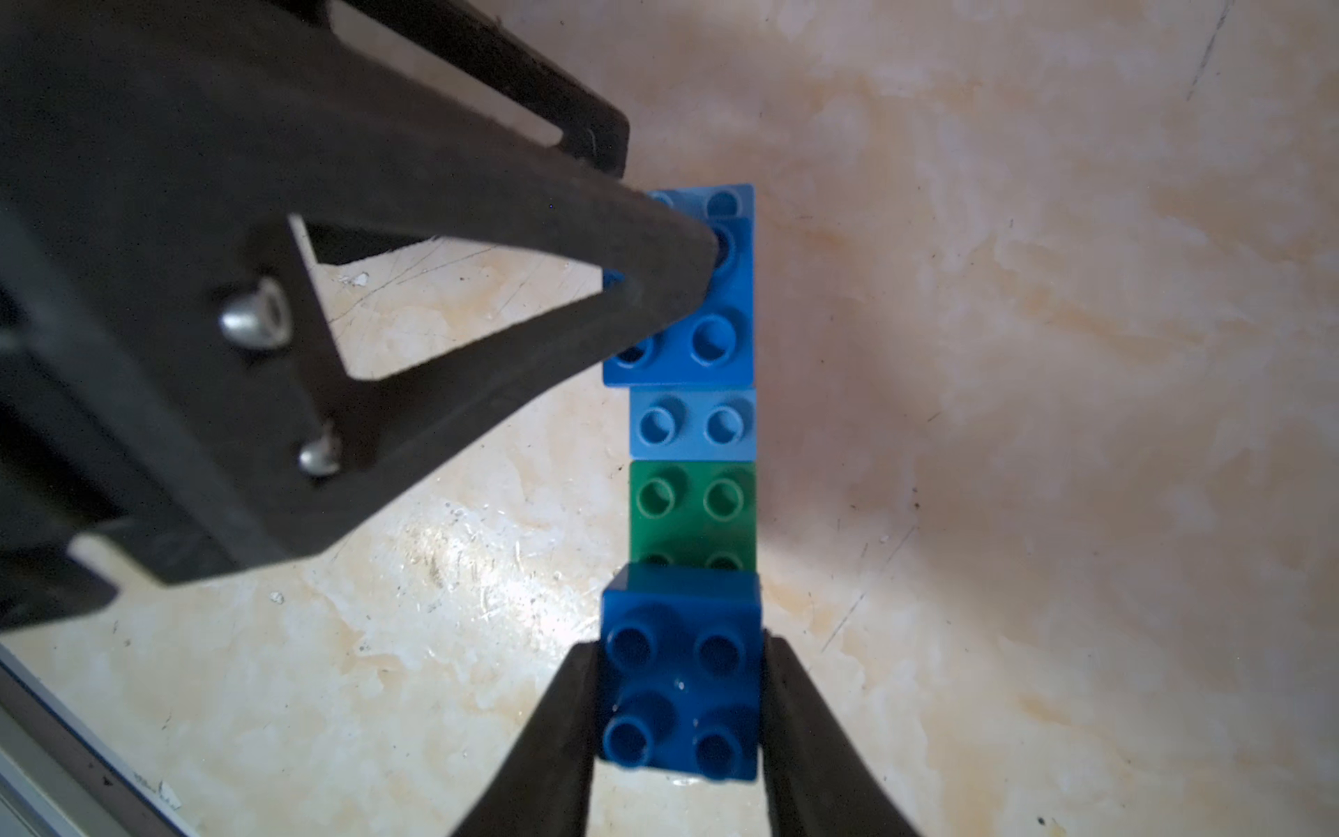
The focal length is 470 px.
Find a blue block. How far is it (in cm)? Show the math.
Pixel: (681, 617)
Endpoints: (601, 667), (760, 675)
Apparent span = √((760 - 601)² + (675 - 667)²) = 159 px
Real span ≈ 2.9 cm
Distance from the camera = focal length × real span / apparent span = 470 × 2.9 / 159 = 8.6 cm
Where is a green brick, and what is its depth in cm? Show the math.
Pixel: (694, 501)
Endpoints: (629, 514), (756, 517)
Apparent span = √((756 - 629)² + (517 - 514)²) = 127 px
Real span ≈ 2.9 cm
Distance from the camera = focal length × real span / apparent span = 470 × 2.9 / 127 = 10.7 cm
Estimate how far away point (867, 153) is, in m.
0.190
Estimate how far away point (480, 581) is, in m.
0.205
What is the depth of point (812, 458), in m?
0.186
